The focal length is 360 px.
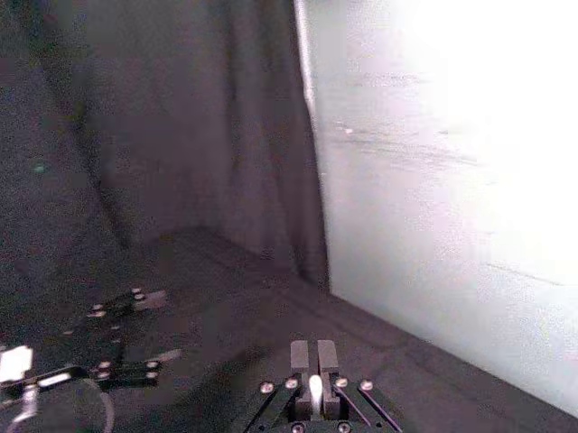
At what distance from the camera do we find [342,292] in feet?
3.322

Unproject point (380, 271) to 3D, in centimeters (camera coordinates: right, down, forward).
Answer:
(22.6, 13.3, 87.4)

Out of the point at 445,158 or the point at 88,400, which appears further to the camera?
the point at 445,158

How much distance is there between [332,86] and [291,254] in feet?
1.457

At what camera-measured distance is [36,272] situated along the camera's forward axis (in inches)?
27.58

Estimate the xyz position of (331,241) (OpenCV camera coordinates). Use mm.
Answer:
(117, 66, 964)

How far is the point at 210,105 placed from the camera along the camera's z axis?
2.543 feet

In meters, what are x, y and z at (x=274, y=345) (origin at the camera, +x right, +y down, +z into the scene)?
(-0.020, 0.174, 0.482)

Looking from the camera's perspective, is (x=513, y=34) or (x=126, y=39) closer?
(x=513, y=34)

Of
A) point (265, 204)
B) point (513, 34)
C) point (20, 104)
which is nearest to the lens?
point (513, 34)

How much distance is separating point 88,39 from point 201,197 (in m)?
0.384

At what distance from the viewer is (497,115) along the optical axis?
22.23 inches

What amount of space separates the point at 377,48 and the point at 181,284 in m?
0.571

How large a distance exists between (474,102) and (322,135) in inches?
13.85

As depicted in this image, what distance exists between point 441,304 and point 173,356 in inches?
24.62

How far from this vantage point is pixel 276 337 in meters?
0.493

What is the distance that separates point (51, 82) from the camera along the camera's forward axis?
0.618 meters

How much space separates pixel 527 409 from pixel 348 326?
0.214 m

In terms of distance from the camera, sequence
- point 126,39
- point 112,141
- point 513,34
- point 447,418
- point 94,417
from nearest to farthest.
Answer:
point 447,418, point 94,417, point 513,34, point 126,39, point 112,141

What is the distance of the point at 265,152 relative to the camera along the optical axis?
0.856 meters

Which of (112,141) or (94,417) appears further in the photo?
(112,141)

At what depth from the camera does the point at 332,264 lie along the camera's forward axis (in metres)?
0.996

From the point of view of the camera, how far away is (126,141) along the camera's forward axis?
28.60 inches
